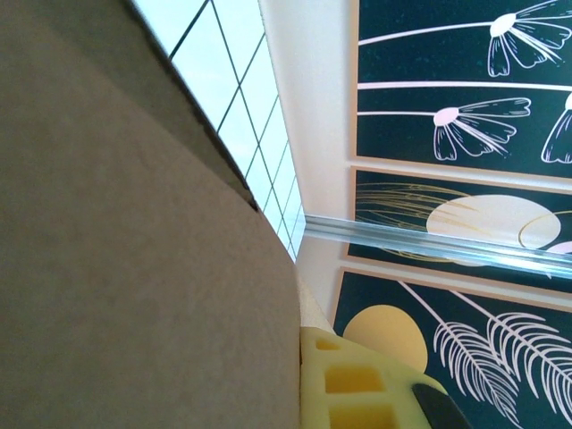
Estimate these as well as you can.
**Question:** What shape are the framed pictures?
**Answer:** Rectangular

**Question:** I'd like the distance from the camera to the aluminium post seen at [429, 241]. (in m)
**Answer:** 0.841 meters

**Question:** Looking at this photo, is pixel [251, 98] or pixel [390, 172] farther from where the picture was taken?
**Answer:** pixel [390, 172]

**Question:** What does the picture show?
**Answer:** A sideways view of a room with a large blurry brown surface up close, a white grid-lined area, a metal bar, dark botanical pictures and a yellow part at the bottom edge.

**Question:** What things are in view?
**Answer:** Brown surface, white grid-lined area, metal bar, botanical pictures, yellow part with holes

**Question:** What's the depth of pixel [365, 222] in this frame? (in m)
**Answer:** 0.873 meters

